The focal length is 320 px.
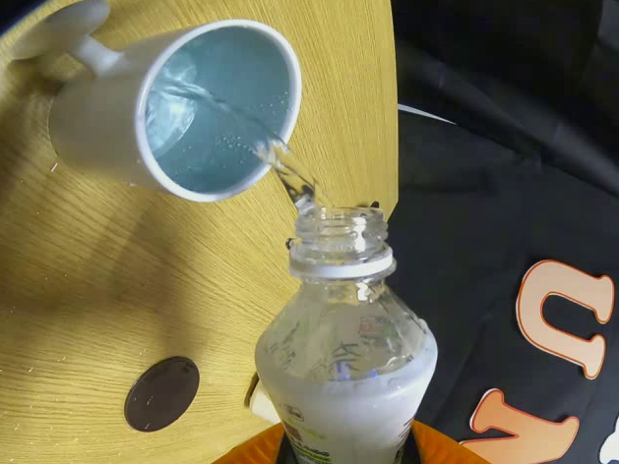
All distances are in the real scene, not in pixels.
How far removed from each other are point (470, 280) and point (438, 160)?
474mm

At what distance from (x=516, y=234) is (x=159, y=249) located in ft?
2.853

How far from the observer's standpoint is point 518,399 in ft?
1.658

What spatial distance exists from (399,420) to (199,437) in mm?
437

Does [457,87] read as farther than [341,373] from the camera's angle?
Yes

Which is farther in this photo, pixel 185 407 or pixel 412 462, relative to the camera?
pixel 185 407

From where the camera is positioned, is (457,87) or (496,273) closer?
(496,273)

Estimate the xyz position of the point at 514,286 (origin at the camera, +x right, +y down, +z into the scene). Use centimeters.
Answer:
(50.9, 13.8, 67.9)

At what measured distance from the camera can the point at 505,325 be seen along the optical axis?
623 mm

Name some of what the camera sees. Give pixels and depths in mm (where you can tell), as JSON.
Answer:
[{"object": "bottle", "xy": [343, 384], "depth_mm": 73}, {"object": "coaster", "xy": [161, 394], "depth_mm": 255}, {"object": "cup", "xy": [176, 109]}]

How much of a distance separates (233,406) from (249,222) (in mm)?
348

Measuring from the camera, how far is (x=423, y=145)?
39.45 inches

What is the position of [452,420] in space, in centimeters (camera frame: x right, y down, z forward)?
(29.5, 44.6, 51.7)

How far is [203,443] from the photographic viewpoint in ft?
1.230

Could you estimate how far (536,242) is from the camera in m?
0.741

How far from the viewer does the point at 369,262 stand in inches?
3.31

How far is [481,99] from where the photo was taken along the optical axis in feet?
2.761

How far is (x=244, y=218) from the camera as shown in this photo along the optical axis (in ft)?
1.016
